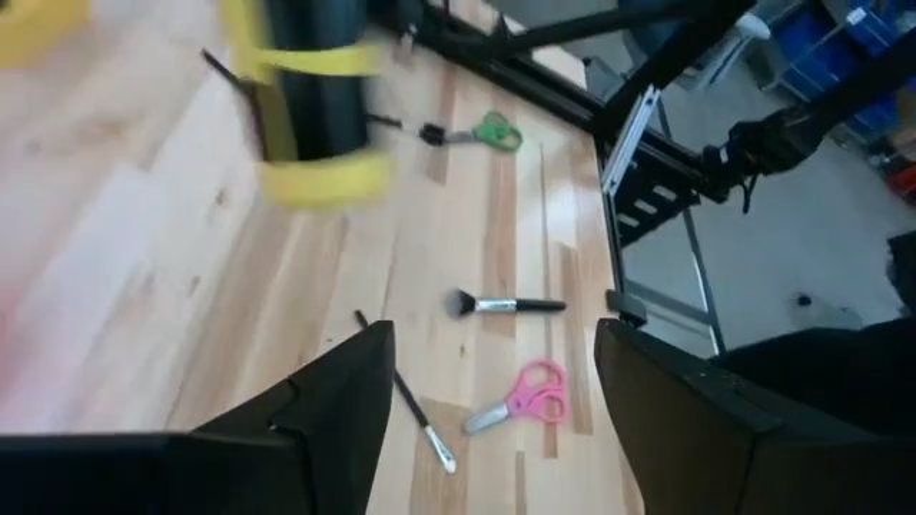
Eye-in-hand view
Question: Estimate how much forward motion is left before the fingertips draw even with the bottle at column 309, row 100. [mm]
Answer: 31 millimetres

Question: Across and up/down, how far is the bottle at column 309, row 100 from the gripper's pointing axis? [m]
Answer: left 0.050 metres and up 0.054 metres

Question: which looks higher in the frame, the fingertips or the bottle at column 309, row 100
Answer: the bottle at column 309, row 100

